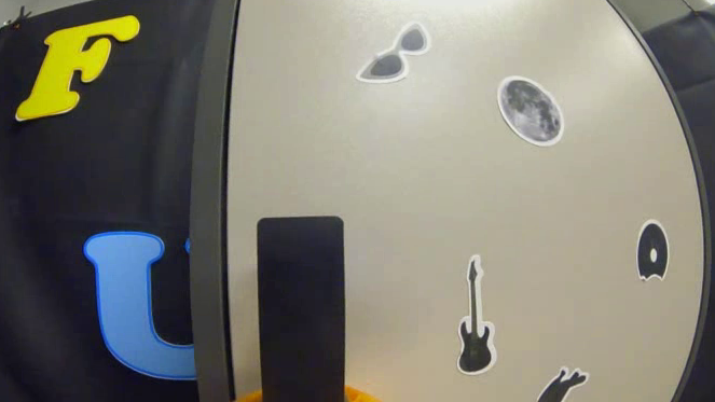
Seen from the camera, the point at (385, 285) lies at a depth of 14.6 cm.
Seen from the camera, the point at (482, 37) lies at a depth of 18.4 cm.
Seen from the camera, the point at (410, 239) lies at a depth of 15.1 cm.
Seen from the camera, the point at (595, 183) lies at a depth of 17.0 cm.
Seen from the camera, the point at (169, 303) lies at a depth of 51.8 cm.
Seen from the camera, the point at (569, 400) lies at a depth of 14.3 cm.
